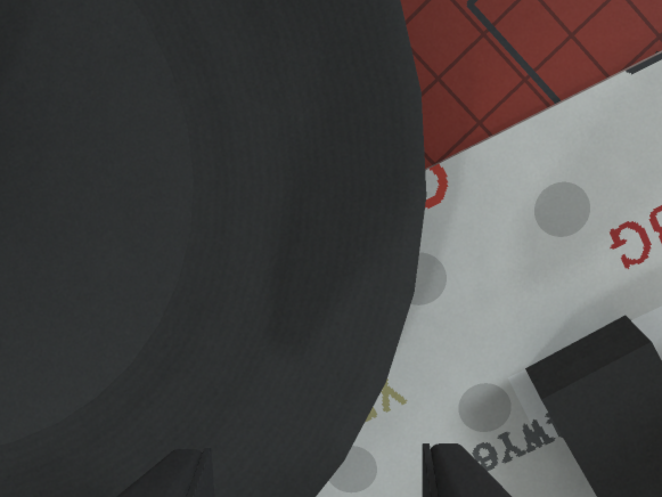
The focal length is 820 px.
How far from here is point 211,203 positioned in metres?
0.194

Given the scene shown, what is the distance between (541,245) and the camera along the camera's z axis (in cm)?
19.9

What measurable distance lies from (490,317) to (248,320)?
60 millimetres

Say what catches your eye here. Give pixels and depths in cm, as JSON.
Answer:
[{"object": "block", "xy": [631, 429], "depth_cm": 18.9}]

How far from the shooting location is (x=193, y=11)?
18.2 centimetres

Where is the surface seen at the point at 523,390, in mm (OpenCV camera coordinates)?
(49, 36, 208)

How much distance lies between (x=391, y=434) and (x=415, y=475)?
0.53 inches

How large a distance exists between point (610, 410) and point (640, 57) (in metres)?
0.083

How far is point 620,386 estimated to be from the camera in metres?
0.187

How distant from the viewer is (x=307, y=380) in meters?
0.192

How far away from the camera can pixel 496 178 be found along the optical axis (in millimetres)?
196

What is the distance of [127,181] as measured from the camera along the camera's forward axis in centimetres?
19.5

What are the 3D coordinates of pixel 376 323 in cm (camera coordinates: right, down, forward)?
(1.0, 1.7, 18.4)

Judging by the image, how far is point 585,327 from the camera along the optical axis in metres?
0.204

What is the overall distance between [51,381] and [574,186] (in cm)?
13.8

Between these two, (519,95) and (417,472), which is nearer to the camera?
(519,95)
